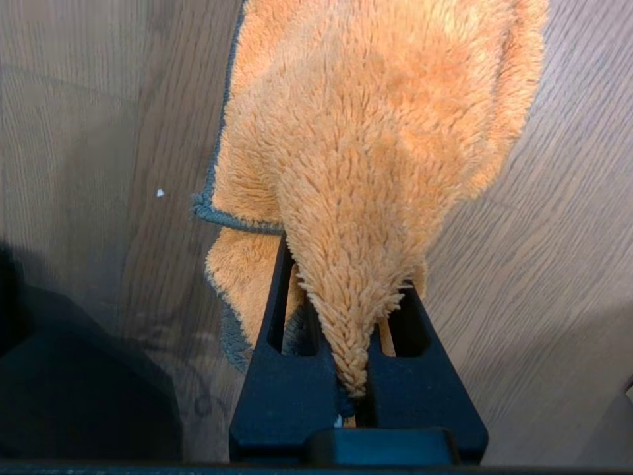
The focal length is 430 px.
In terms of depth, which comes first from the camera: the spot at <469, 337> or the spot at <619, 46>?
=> spot at <619, 46>
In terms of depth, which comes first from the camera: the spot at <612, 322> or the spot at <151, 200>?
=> spot at <151, 200>
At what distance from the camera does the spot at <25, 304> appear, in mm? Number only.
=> 469
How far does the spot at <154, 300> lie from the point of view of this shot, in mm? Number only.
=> 465
